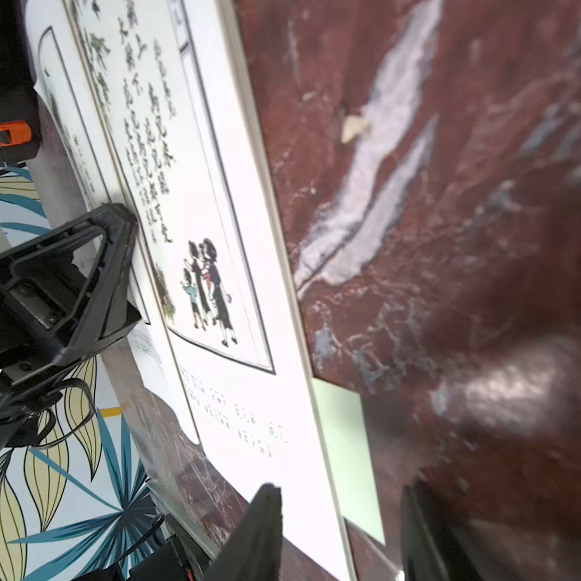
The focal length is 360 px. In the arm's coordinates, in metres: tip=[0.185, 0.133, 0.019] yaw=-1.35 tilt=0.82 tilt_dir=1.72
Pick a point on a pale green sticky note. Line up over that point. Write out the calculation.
Pale green sticky note: at (349, 458)
Spot straight below the gripper: (379, 469)
Gap right in the image: about -0.013 m
Gap up in the image: about -0.006 m, ignoring height (the point only appears above the landing spot because of the viewpoint)
Image right, in the arm's axes = (cos(yaw), sin(yaw)) = (cos(-1.35), sin(-1.35)) = (0.219, -0.976)
Image up, in the arm's axes = (-sin(yaw), cos(yaw)) = (0.976, 0.219)
Move = gap right * image right + gap up * image up = -0.013 * (0.219, -0.976) + (-0.006) * (0.976, 0.219) = (-0.009, 0.011) m
New position = tip + move = (0.185, 0.133) + (-0.009, 0.011) = (0.176, 0.144) m
Length of the move = sqrt((-0.009)^2 + 0.011^2) = 0.014 m
Lined up already (within 0.02 m)? 0.014 < 0.02, so yes
